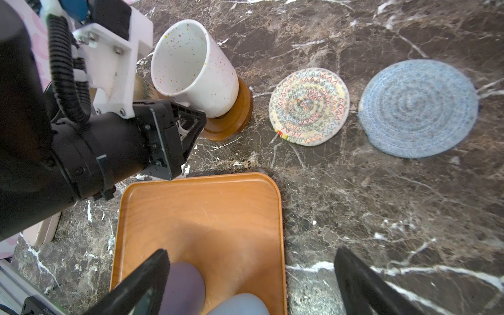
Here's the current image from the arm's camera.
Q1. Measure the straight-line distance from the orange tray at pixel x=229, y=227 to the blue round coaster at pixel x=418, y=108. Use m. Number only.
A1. 0.267

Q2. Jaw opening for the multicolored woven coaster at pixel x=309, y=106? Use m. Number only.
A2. 0.105

